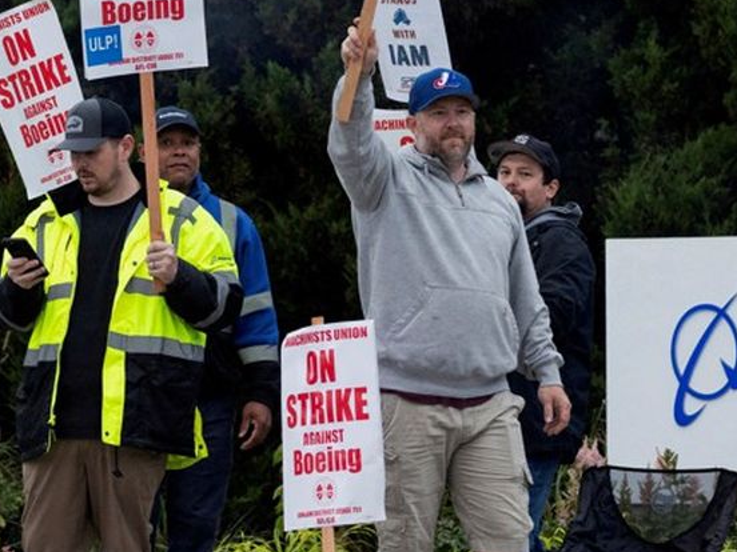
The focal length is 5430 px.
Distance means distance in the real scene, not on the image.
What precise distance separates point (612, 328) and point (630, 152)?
2981 mm

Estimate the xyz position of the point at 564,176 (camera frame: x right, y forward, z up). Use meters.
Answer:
(1.08, 29.92, 0.55)

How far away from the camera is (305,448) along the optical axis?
16.6 m

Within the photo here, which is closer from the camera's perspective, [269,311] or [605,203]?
[269,311]

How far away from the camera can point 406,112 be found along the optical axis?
83.7 feet

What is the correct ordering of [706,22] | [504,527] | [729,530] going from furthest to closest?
[706,22] > [729,530] > [504,527]

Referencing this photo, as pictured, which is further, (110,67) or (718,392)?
(718,392)

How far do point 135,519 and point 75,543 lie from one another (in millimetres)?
276

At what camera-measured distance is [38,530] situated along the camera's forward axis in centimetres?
1749

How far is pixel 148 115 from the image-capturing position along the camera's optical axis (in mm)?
17325

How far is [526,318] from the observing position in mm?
17792

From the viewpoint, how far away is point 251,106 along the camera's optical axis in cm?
2872

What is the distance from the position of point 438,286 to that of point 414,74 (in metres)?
7.77

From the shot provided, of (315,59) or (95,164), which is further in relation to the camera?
(315,59)

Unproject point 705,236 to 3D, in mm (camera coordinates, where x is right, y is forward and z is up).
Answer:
(1676, 27067, 196)

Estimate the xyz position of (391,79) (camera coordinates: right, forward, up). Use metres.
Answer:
(0.11, 24.47, 0.89)

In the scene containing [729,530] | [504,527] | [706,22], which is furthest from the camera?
[706,22]

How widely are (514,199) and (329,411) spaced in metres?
2.89

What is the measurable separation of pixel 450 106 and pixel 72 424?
1574mm

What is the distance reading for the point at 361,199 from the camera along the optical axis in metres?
16.9

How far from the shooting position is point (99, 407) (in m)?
17.3

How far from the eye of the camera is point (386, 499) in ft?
56.0

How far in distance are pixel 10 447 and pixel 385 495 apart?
1141cm
